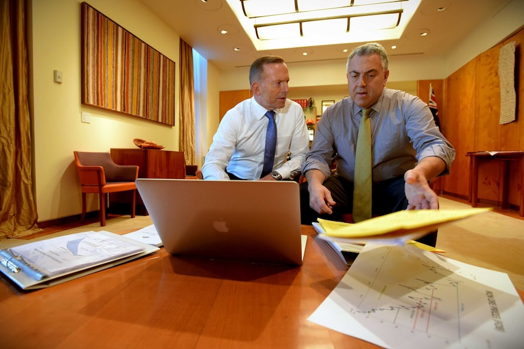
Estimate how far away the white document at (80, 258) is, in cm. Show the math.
Opposite edges: (0, 254), (143, 248)
Real size: about 31.7 cm
Apparent size = sqrt((143 - 0)^2 + (254 - 248)^2) = 143 px
Focal length: about 260 px
Distance = focal length * real size / apparent size = 260 * 31.7 / 143 = 57.6 cm
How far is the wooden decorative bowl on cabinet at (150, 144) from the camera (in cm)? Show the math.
Opposite edges: (133, 139), (164, 147)
Real size: about 39.0 cm
Apparent size = sqrt((164 - 133)^2 + (147 - 139)^2) = 32 px
Distance = focal length * real size / apparent size = 260 * 39.0 / 32 = 316.9 cm
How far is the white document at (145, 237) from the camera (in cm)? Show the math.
Opposite edges: (123, 236), (154, 225)
Real size: about 10.1 cm
Apparent size = sqrt((154 - 123)^2 + (236 - 225)^2) = 33 px
Distance = focal length * real size / apparent size = 260 * 10.1 / 33 = 79.6 cm
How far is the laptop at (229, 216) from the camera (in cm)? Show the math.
Opposite edges: (149, 215), (300, 220)
Real size: about 28.6 cm
Apparent size = sqrt((300 - 149)^2 + (220 - 215)^2) = 151 px
Distance = focal length * real size / apparent size = 260 * 28.6 / 151 = 49.2 cm
